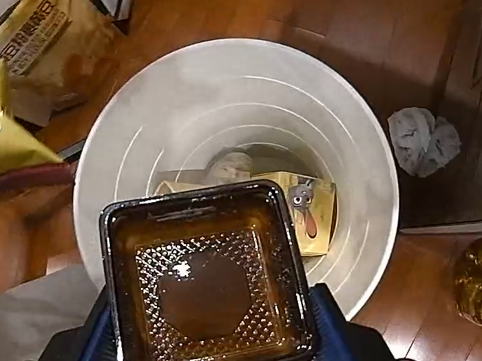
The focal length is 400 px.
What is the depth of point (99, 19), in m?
0.78
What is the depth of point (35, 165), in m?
0.13
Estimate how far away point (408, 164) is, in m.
0.71
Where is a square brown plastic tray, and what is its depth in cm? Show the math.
Position in the image: (205, 273)
Edges: (110, 303), (303, 269)
Apparent size = sqrt((303 - 110)^2 + (303 - 269)^2) = 196 px
True size: about 5.4 cm
Distance = focal length * true size / apparent size = 400 * 5.4 / 196 = 11.0 cm
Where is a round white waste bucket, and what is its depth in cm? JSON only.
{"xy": [209, 98], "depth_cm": 40.0}
